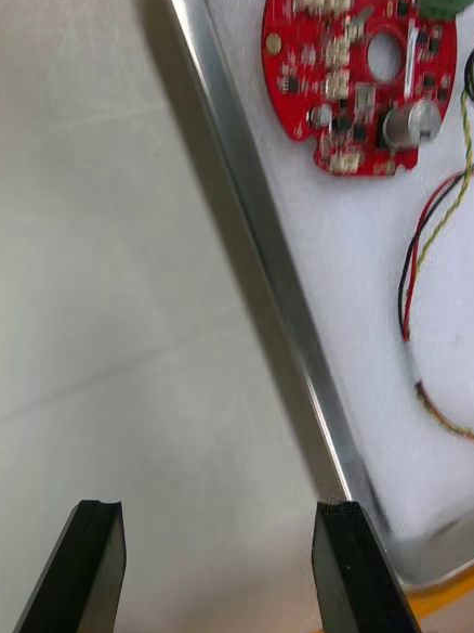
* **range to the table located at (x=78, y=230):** 6.4 inches
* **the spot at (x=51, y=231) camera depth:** 6.2 inches
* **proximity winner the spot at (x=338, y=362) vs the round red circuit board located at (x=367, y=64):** the round red circuit board located at (x=367, y=64)
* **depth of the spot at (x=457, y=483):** 10.2 inches
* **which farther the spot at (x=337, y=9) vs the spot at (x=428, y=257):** the spot at (x=428, y=257)
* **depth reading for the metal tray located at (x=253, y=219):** 6.7 inches
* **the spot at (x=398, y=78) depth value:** 6.9 inches
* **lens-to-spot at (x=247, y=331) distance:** 7.7 inches
